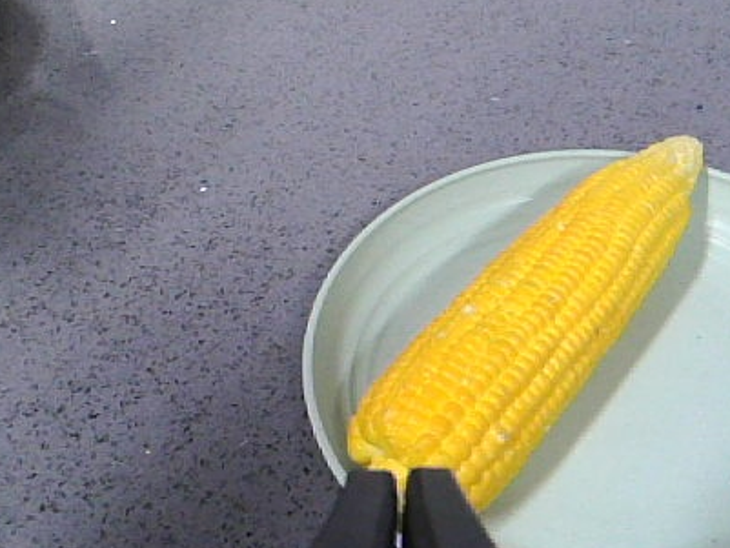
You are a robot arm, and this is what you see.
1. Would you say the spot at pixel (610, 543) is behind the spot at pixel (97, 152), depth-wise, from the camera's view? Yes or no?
no
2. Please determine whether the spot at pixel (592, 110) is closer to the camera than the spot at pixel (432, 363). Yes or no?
no
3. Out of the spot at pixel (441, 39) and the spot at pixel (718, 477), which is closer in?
the spot at pixel (718, 477)
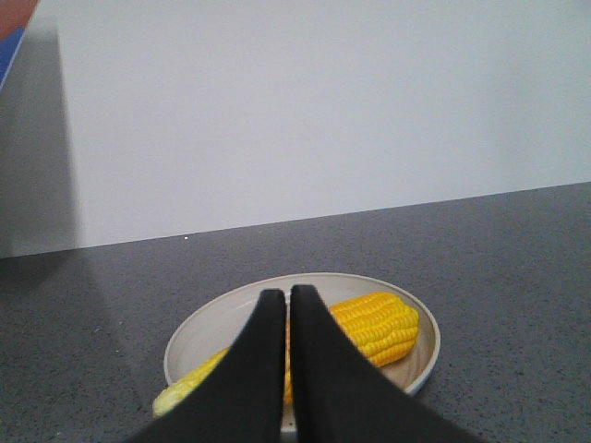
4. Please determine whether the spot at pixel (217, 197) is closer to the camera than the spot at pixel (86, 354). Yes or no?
no
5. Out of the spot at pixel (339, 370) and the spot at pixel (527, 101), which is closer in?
the spot at pixel (339, 370)
